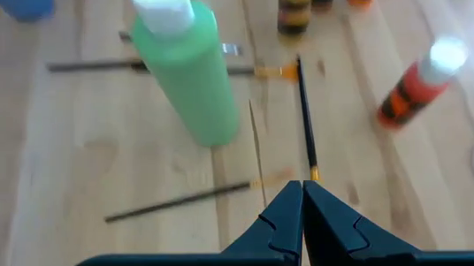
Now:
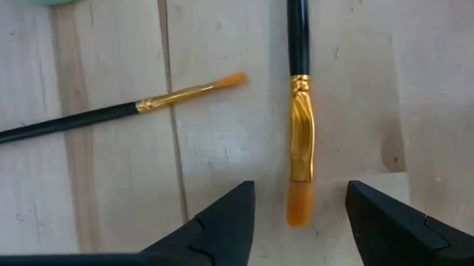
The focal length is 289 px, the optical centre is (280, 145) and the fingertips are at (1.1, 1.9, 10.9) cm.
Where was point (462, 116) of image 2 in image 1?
[376, 181]
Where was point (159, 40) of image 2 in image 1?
[256, 158]
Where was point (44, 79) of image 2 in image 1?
[207, 175]
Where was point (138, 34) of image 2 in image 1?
[247, 156]
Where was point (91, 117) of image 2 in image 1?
[228, 188]
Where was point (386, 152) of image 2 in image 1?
[351, 195]
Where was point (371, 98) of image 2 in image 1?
[342, 174]
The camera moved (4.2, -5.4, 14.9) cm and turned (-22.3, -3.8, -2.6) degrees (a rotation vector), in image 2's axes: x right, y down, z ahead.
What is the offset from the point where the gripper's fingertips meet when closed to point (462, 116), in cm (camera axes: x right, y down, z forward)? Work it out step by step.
Same point in image 1: (376, 181)
Lens distortion: small
With the camera's turn undone = (376, 181) rotated by (22.3, 3.8, 2.6) degrees = (402, 71)
Parallax in x = 402 − 462 = -60 px
Pixels from centre = 402 − 280 = 122 px
Depth = (focal length × move right − pixels from centre × move ahead) ÷ parallax = (289 × 4.2 − 122 × 14.9) ÷ (-60) = (1213.8 − 1817.8) ÷ (-60) = -604 ÷ (-60) = 10.1 cm
Right of the camera = (x − centre x) × depth ÷ focal length = (462 − 280) × 10.1 ÷ 289 = 6.4 cm
Down from the camera = (y − centre y) × depth ÷ focal length = (116 − 145) × 10.1 ÷ 289 = -1.0 cm
From the fingertips = (right, down, depth) − fingertips = (6.4, -1.0, 10.1) − (1.1, 1.9, 10.9) = (5.3, -2.9, -0.8) cm
Between the fingers? no
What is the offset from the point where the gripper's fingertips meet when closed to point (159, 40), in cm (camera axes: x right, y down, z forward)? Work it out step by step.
Same point in image 1: (256, 158)
Lens distortion: small
With the camera's turn undone = (256, 158) rotated by (22.3, 3.8, 2.6) degrees = (277, 41)
Parallax in x = 277 − 159 = 118 px
Pixels from centre = 277 − 280 = -3 px
Depth = (focal length × move right − pixels from centre × move ahead) ÷ parallax = (289 × 4.2 − (-3) × 14.9) ÷ 118 = (1213.8 − (-44.7)) ÷ 118 = 1258.5 ÷ 118 = 10.7 cm
Right of the camera = (x − centre x) × depth ÷ focal length = (159 − 280) × 10.7 ÷ 289 = -4.5 cm
Down from the camera = (y − centre y) × depth ÷ focal length = (40 − 145) × 10.7 ÷ 289 = -3.9 cm
From the fingertips = (right, down, depth) − fingertips = (-4.5, -3.9, 10.7) − (1.1, 1.9, 10.9) = (-5.6, -5.8, -0.2) cm
Between the fingers? no
